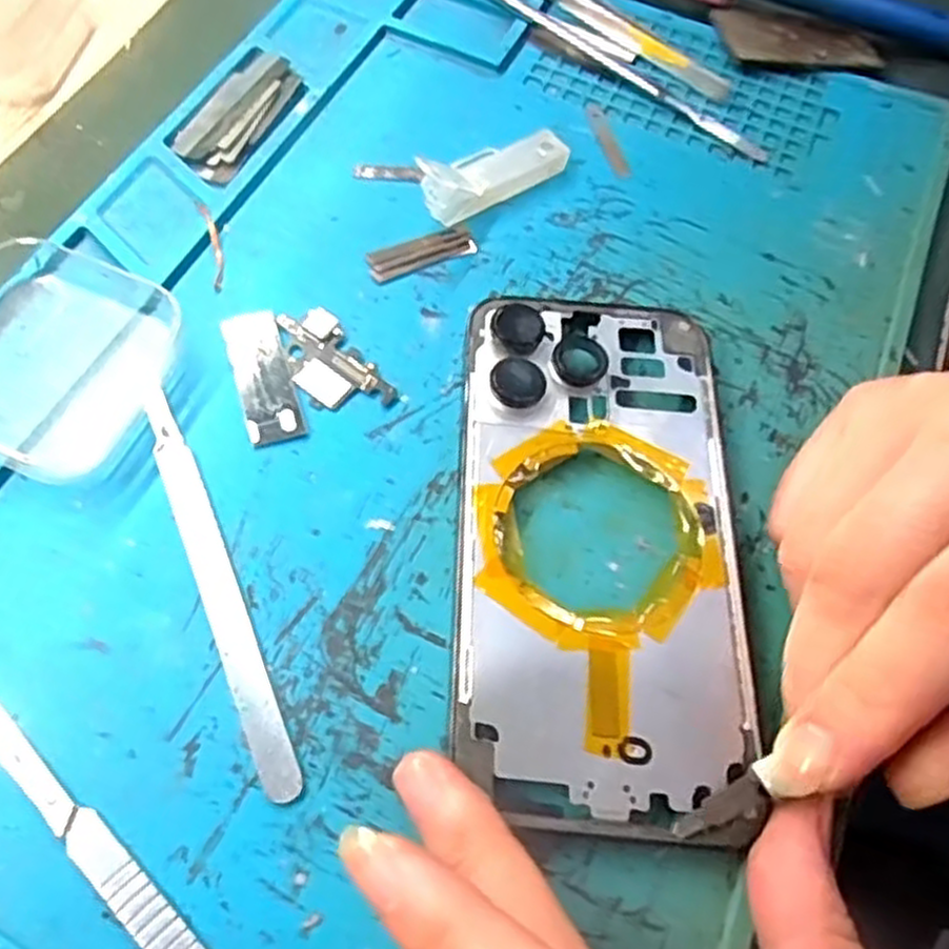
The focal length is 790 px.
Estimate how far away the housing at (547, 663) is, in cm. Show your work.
Opposite edges: (626, 306), (606, 837)
True span ≈ 13.7 cm
Span in pixels = √((626 - 606)² + (837 - 306)²) = 531 px
Depth = focal length × true span / span in pixels = 790 × 13.7 / 531 = 20.4 cm
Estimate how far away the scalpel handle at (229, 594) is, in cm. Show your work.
Opposite edges: (151, 385), (290, 804)
True span ≈ 11.1 cm
Span in pixels = √((290 - 151)² + (804 - 385)²) = 441 px
Depth = focal length × true span / span in pixels = 790 × 11.1 / 441 = 19.9 cm
